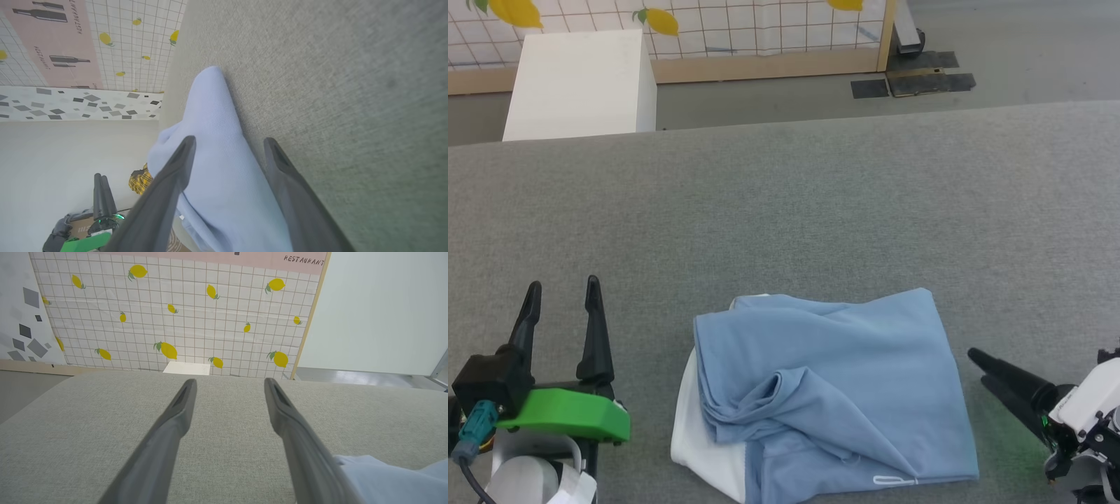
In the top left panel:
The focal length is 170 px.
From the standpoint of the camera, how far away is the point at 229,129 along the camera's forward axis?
13.6 centimetres

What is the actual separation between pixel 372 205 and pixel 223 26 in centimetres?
16.9

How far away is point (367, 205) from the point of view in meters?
0.076

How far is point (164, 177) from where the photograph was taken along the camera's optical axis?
0.076 m

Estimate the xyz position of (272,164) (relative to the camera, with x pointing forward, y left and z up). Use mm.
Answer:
(89, -25, -20)

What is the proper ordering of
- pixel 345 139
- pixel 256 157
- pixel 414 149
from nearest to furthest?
pixel 414 149 → pixel 345 139 → pixel 256 157

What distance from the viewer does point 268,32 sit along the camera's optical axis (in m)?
0.114

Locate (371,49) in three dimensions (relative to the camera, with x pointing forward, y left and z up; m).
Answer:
(0.068, -0.059, 0.031)

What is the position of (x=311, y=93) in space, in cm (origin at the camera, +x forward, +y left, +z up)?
(9.2, -4.6, 1.7)

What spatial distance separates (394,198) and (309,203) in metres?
0.037

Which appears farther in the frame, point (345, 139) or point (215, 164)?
point (215, 164)

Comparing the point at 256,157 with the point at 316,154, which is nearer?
the point at 316,154

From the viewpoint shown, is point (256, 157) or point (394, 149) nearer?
point (394, 149)

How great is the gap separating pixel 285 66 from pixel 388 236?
96 millimetres

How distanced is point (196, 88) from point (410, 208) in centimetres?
15.1

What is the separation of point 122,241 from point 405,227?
0.343ft

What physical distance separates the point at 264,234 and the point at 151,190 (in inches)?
3.58

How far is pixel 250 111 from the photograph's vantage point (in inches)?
5.46

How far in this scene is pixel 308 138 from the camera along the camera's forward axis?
97 mm

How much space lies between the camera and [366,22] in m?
0.068

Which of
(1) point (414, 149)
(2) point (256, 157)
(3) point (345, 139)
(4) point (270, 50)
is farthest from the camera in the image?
(2) point (256, 157)

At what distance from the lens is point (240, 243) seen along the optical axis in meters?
0.141

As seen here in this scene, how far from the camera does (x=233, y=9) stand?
0.145 m
